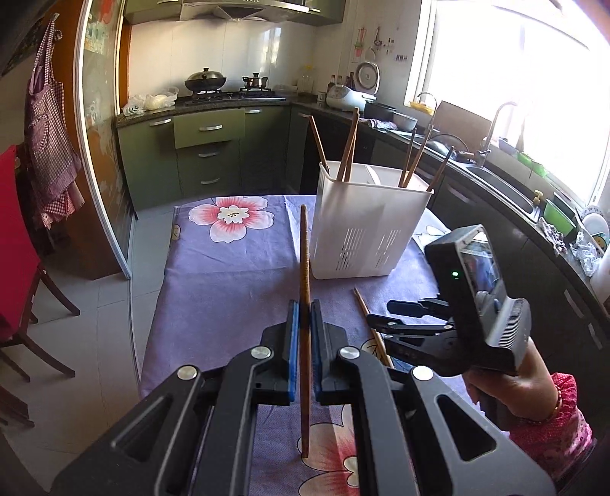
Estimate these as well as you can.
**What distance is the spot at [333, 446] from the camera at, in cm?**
About 16.9 centimeters from the camera.

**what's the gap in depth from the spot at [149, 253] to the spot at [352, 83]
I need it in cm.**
Depth difference is 20.6 centimeters.

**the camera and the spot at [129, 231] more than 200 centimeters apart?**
no

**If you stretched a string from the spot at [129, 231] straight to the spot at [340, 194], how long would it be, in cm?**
It comes to 159.7 centimeters.

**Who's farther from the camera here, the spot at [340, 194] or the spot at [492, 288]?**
The spot at [340, 194] is further away.

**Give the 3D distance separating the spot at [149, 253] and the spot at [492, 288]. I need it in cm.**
Roughly 160.6 centimeters in a straight line.

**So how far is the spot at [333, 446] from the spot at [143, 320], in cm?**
Approximately 113.1 centimeters.

